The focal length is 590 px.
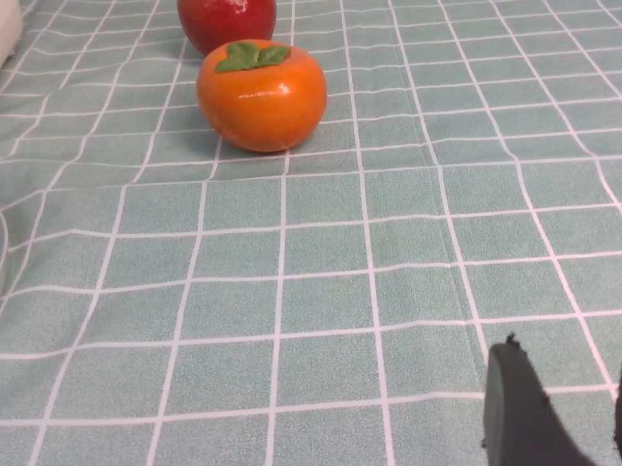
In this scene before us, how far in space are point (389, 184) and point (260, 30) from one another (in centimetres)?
20.3

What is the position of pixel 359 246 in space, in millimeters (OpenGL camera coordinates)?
(27, -7, -322)

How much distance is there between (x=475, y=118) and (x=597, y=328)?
0.193m

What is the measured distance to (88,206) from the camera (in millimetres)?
363

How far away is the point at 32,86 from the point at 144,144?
15.8cm

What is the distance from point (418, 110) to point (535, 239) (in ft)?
0.500

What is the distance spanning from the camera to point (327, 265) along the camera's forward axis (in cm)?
31.4

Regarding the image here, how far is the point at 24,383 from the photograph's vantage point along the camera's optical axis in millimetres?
275

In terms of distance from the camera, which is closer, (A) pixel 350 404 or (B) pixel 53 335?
(A) pixel 350 404

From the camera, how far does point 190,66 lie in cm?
51.6

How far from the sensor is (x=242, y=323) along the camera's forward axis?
0.947ft

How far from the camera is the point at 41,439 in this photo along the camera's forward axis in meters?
0.251

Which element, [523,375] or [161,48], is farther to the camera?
[161,48]

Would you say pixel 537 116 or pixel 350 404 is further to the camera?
pixel 537 116

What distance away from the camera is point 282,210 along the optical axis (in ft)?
1.154

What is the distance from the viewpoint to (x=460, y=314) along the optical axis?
278 millimetres

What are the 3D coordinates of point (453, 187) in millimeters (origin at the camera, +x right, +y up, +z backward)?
(87, 28, -353)

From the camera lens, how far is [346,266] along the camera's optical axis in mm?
311

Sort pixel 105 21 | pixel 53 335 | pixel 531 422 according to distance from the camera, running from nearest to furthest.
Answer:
pixel 531 422
pixel 53 335
pixel 105 21

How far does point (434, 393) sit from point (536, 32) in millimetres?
382

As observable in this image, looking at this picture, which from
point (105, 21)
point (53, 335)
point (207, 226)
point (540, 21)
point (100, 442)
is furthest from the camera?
point (105, 21)

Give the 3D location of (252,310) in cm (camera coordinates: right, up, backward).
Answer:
(-2.9, -3.9, -29.4)

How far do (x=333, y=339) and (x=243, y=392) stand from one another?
48mm
